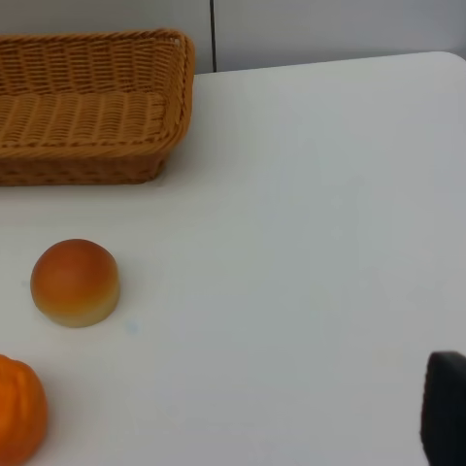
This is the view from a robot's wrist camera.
Input: Determine the lateral and vertical displacement of the end effector required to align it with the orange located at [10, 408] in the tool frame. (Unit: cm)
Output: Left 10.0 centimetres, down 15.2 centimetres.
Input: In this wrist-cam shot, is the peach located at [75, 281] right of the fingers? Return a boolean.
Output: False
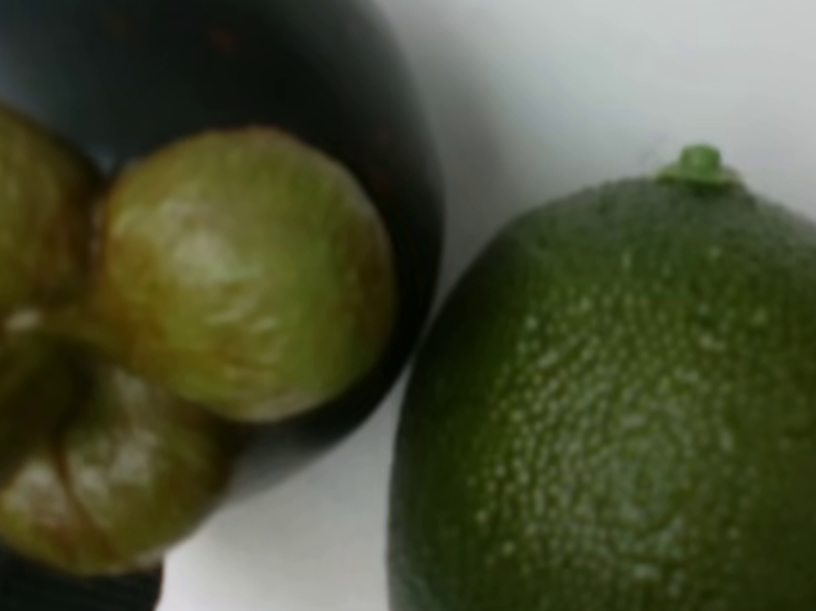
Input: Determine the lateral and vertical displacement of the end effector required to align it with the green citrus located at [685, 395] in the tool frame. (Unit: cm)
Output: Right 1.1 centimetres, up 3.3 centimetres.
